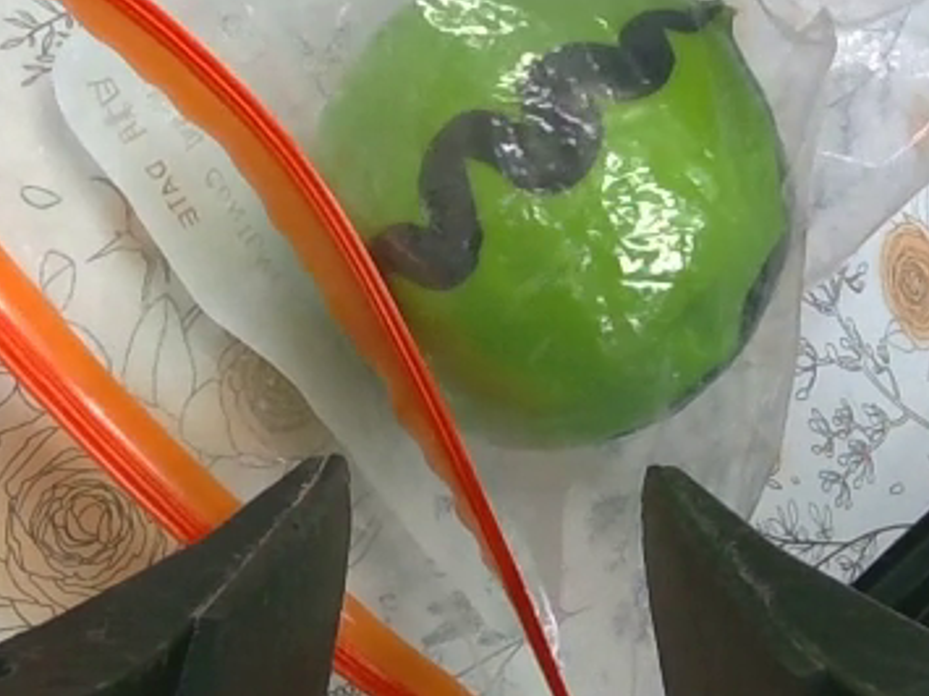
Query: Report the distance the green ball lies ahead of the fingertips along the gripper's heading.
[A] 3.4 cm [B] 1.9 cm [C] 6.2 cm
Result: A
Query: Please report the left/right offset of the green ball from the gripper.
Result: 1.0 cm to the right
